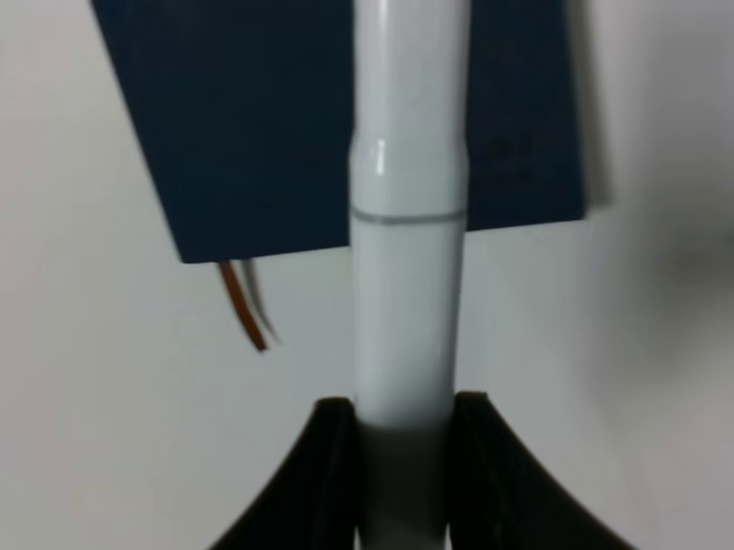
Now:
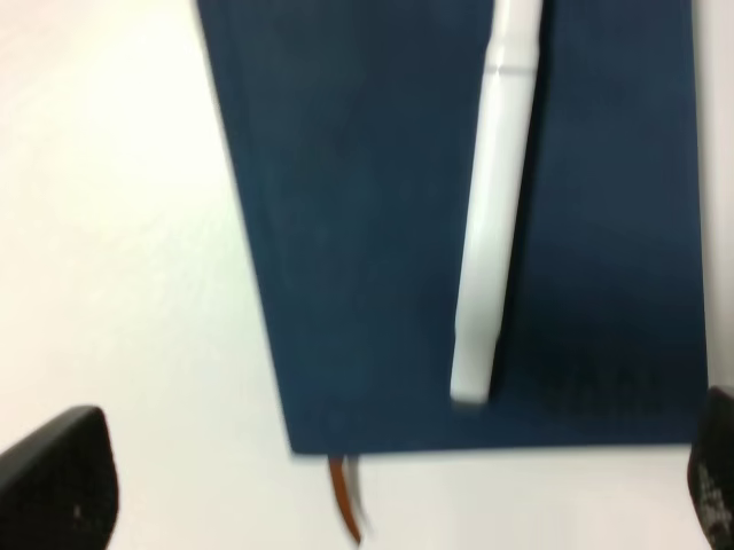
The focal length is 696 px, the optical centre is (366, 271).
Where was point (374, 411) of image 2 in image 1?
[255, 213]
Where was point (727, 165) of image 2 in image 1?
out of view
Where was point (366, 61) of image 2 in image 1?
out of view
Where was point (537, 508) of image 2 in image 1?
hidden
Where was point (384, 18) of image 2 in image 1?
out of view
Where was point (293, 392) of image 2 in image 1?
[174, 199]
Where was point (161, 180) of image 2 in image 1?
out of view
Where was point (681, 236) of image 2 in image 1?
out of view
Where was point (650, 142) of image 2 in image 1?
out of view
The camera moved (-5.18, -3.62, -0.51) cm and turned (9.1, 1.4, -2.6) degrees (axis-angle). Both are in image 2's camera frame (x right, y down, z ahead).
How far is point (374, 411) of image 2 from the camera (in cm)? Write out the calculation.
Match in image 1: (255, 213)
Lens distortion: small
With the camera's turn undone = (255, 213) rotated by (-9.1, -1.4, 2.6) degrees = (238, 318)
Parallax in x = 238 - 374 = -136 px
Pixels from centre = 238 - 366 = -128 px
Depth = (focal length * move right - pixels from centre * move ahead) / parallax = (696 * (-5.18) - (-128) * (-0.51)) / (-136) = (-3605.28 - 65.28) / (-136) = -3670.56 / (-136) = 27.0 cm
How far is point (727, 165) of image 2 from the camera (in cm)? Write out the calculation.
Match in image 1: out of view, so can't triangulate
Depth: about 23.8 cm
